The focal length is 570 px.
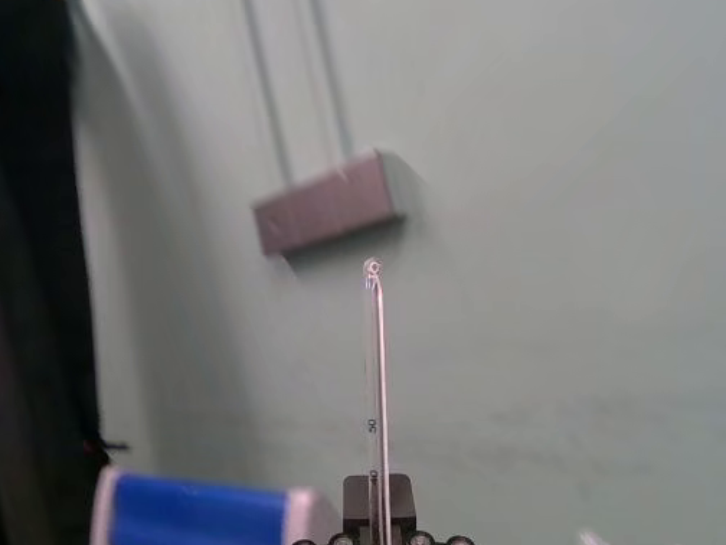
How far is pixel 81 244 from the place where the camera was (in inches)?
46.29

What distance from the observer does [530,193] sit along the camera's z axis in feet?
2.130

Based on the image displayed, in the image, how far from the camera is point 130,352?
1283 mm

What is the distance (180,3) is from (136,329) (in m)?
0.682

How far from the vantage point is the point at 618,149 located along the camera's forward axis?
58.7 centimetres

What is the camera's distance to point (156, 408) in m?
1.240

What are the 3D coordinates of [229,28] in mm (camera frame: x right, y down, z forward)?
(-221, -404, 937)

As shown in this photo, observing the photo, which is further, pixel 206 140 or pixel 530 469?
pixel 206 140

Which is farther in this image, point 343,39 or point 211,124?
point 211,124

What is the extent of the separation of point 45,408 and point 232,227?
423mm

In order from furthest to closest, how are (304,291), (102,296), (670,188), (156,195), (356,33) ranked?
(102,296), (156,195), (304,291), (356,33), (670,188)

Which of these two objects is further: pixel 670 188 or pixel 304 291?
pixel 304 291

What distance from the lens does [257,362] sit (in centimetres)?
99.2

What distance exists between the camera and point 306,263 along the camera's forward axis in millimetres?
888

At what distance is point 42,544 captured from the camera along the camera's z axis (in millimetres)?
812

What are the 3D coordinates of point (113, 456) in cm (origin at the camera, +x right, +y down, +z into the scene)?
(-57.4, 42.2, 126.5)

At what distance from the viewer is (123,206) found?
48.46 inches

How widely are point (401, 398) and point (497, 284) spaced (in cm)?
22.5

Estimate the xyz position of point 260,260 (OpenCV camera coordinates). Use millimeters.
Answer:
(-175, -21, 958)

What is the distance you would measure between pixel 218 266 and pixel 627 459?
0.727m

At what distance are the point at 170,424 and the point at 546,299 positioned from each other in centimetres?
88.9

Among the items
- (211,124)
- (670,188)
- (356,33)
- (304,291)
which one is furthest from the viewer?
(211,124)

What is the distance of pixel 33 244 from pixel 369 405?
75.9 centimetres
